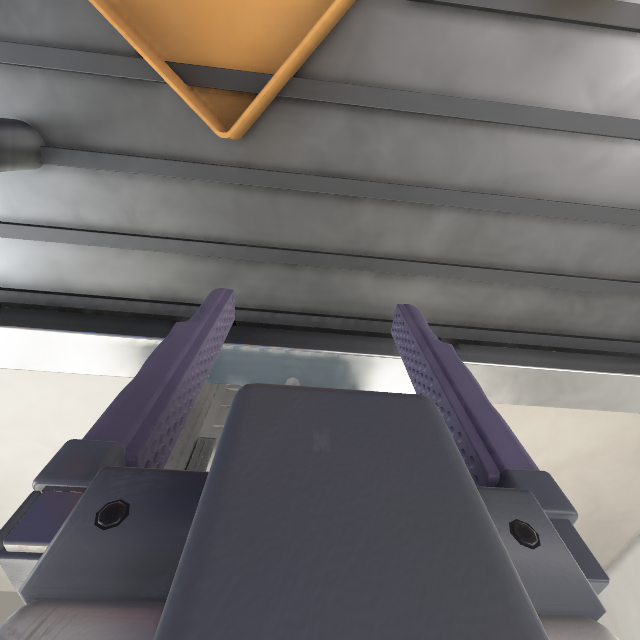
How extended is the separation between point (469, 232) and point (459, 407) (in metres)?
0.323

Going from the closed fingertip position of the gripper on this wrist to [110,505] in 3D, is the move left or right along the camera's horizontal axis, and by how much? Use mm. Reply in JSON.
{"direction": "left", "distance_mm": 31}

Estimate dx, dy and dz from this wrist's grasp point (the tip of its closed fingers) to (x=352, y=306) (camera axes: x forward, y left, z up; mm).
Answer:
(241, -43, 12)

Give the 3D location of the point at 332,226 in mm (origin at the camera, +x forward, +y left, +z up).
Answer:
(365, -14, 103)

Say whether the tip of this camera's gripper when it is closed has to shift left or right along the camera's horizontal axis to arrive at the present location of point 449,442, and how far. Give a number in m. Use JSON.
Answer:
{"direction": "right", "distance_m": 0.019}

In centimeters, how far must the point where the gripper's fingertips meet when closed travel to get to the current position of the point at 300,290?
23.4

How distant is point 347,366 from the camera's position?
391 mm

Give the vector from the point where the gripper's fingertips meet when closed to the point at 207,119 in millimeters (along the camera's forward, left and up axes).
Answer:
(106, 91, 163)

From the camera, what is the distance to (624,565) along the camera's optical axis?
2.183 metres

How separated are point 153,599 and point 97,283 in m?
0.432

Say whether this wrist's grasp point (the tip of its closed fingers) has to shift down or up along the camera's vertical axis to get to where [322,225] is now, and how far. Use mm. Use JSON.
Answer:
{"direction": "up", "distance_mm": 100}

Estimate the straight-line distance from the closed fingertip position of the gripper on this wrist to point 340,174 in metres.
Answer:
0.227

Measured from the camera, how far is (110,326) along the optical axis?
38.2 cm

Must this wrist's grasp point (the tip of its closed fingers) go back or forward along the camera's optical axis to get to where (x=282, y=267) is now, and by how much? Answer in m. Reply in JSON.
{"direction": "forward", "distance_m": 0.217}

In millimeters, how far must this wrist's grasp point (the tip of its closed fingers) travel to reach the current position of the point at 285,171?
228

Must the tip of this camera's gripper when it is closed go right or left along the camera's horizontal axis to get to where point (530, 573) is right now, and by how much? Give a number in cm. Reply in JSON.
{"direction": "right", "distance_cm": 3.4}

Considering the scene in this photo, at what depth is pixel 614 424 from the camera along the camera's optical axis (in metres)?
1.667

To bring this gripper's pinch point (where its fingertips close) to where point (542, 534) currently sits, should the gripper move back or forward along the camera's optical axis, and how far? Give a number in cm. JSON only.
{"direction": "back", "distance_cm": 11.3}

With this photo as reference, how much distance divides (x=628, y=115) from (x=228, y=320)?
43.0cm

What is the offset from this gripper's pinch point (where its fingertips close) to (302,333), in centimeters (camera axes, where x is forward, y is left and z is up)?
(24.3, 1.9, -2.1)
